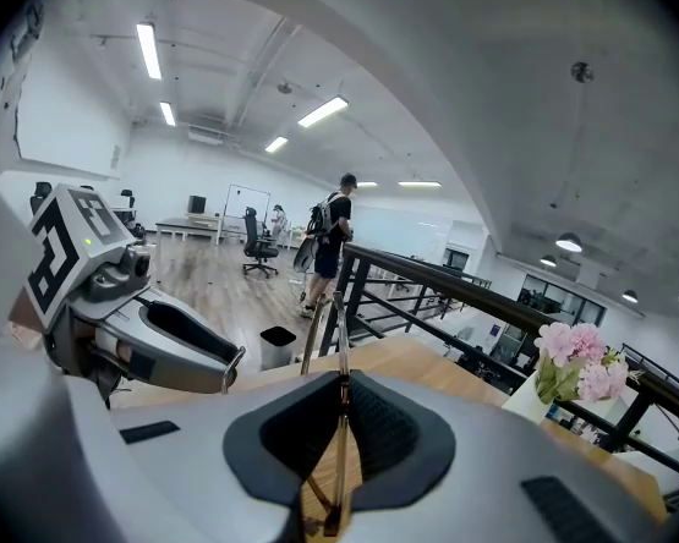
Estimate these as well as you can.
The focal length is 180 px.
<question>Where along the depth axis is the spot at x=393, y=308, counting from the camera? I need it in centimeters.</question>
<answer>86.7 cm</answer>
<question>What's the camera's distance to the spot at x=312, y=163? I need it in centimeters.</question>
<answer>540.7 cm</answer>
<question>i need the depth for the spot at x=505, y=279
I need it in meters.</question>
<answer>4.347 m</answer>
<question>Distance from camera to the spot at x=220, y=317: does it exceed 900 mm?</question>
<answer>yes</answer>
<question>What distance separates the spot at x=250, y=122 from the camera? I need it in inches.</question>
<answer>145.0 in</answer>
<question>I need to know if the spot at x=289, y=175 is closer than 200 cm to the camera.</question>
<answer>no</answer>
